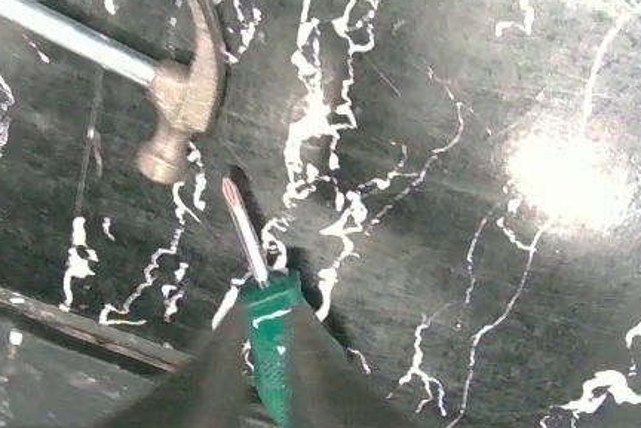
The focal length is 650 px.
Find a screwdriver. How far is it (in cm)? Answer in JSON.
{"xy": [248, 231], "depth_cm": 23.7}
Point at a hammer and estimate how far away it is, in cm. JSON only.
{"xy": [160, 97], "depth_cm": 20.7}
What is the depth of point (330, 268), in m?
0.239
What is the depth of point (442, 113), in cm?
20.9
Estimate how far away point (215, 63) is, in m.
0.204
